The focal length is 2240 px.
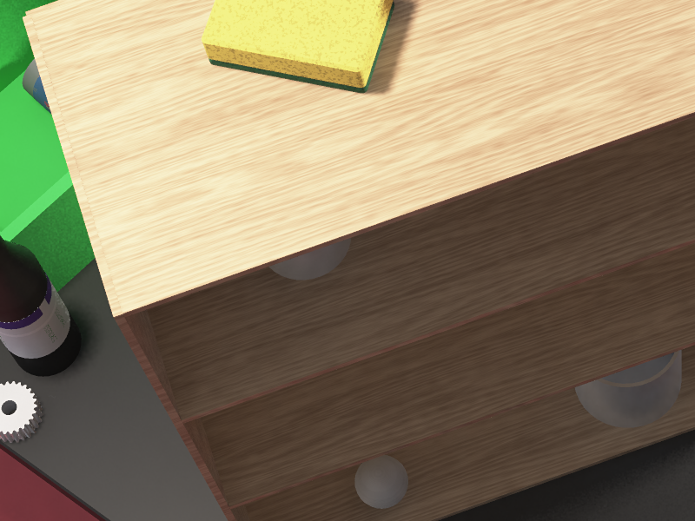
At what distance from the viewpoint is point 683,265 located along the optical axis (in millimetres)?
1669

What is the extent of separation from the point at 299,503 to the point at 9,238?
31.9 cm

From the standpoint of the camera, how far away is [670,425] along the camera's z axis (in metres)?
1.802

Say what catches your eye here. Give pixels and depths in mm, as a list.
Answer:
- gear (23, 413): 1866 mm

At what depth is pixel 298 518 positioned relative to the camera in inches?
71.27

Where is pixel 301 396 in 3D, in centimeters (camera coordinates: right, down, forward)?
(-3.4, 10.1, 166.5)

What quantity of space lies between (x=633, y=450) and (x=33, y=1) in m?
0.655

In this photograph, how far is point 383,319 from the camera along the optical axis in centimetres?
149.0

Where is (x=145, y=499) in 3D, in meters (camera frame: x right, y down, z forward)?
(-0.166, 0.196, 1.841)

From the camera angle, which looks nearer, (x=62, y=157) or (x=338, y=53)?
(x=338, y=53)

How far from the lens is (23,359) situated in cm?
187.1

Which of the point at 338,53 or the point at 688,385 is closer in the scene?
the point at 338,53

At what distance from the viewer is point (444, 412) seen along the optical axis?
1645mm

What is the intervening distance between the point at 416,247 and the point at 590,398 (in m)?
0.330

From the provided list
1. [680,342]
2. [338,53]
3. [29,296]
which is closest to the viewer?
[338,53]

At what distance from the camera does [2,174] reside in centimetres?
198.8

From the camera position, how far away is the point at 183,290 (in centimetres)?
132.3

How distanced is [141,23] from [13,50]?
0.616m
